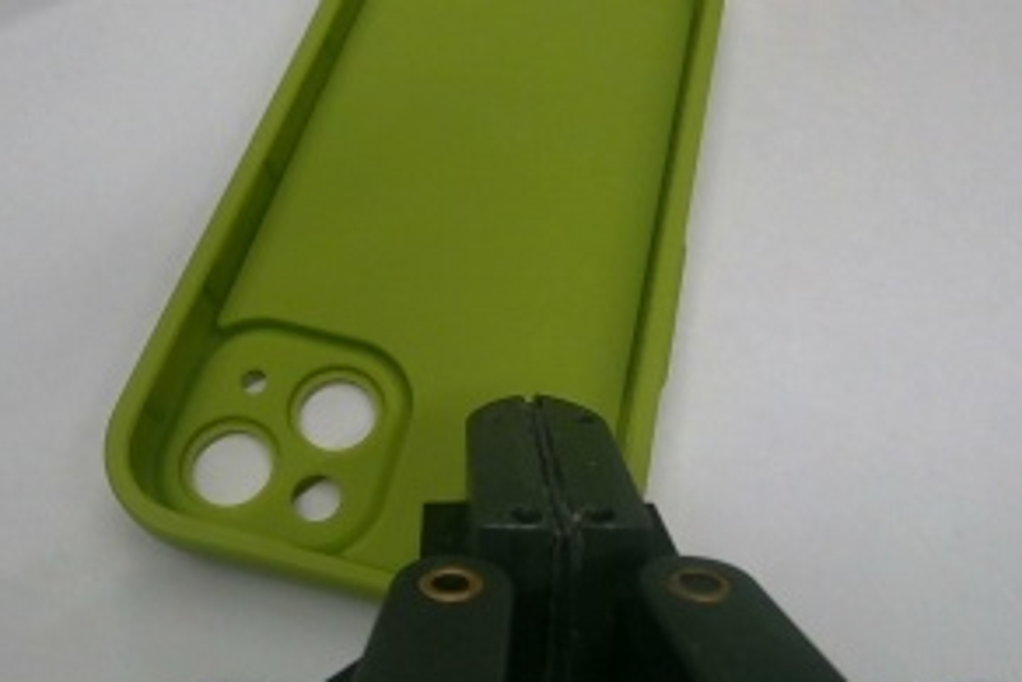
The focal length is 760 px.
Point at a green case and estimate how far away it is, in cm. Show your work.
Location: (432, 271)
Endpoints: (202, 242), (672, 316)
Span in pixels = √((672 − 202)² + (316 − 242)²) = 476 px
Real span ≈ 8.2 cm
Distance = focal length × real span / span in pixels = 760 × 8.2 / 476 = 13.1 cm
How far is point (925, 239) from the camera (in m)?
0.144
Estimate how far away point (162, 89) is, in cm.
15.2
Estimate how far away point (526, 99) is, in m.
0.153
